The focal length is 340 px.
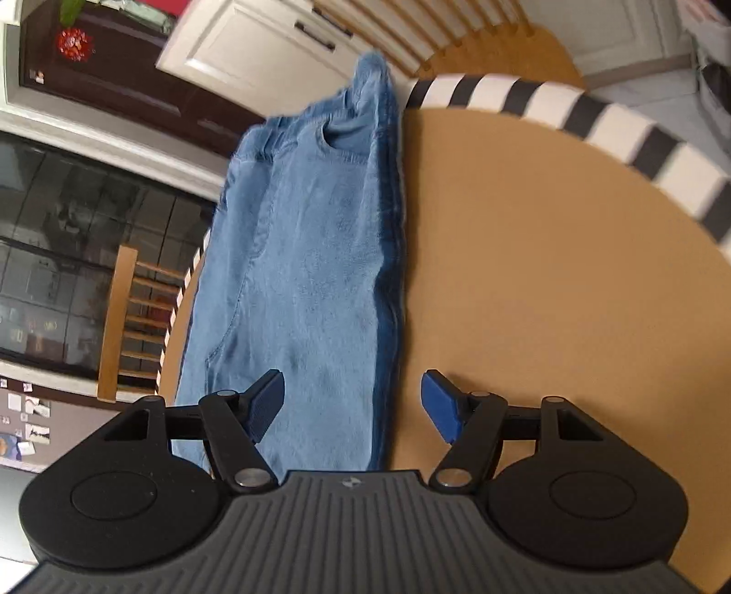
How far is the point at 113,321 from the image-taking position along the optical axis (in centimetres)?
77.1

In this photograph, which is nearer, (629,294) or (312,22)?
(629,294)

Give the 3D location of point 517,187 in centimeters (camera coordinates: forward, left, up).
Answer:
(15.6, -8.1, 6.1)

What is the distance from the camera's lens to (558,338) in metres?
0.131

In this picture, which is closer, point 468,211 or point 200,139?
point 468,211

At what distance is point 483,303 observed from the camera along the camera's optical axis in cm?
16.2

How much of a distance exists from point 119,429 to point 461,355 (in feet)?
0.489

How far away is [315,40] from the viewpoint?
72.1cm

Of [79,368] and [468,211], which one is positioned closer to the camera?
[468,211]

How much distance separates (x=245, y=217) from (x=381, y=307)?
24.0cm

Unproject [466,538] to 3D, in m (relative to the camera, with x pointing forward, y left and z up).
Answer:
(0.041, -0.016, -0.035)

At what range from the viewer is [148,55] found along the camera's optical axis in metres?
1.090

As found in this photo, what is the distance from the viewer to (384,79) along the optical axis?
0.214 metres

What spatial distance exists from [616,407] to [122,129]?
2.357 meters

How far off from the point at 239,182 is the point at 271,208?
80 mm

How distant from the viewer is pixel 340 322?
211 millimetres

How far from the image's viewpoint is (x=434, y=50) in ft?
2.193
